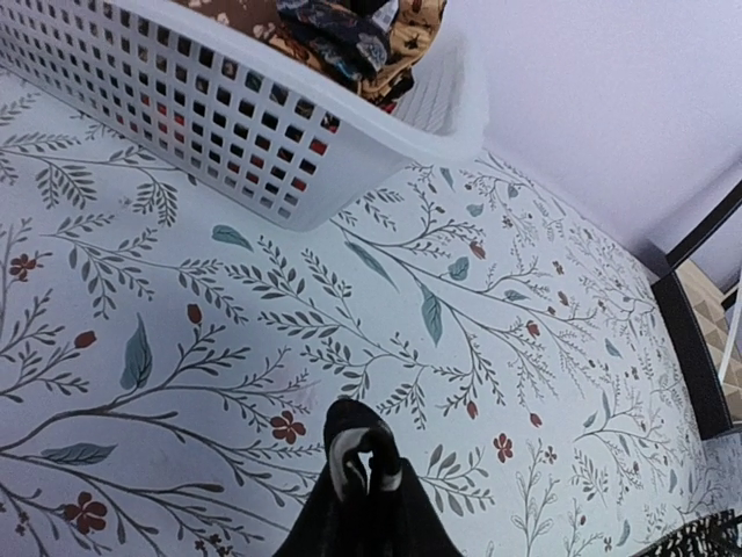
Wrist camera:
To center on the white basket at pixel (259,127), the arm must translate left.
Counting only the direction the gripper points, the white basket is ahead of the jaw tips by 9.0 centimetres.
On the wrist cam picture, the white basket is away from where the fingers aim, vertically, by 7.7 centimetres up.
